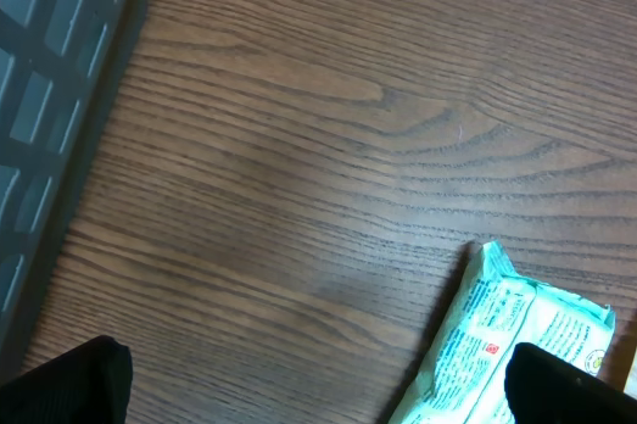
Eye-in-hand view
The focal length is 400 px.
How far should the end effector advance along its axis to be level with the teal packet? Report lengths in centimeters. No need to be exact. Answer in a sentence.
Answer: To be level with the teal packet, the gripper must still advance 8 cm.
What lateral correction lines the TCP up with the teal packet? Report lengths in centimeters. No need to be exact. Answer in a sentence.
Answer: The lateral offset of the teal packet from the gripper fingertips is 9 cm right.
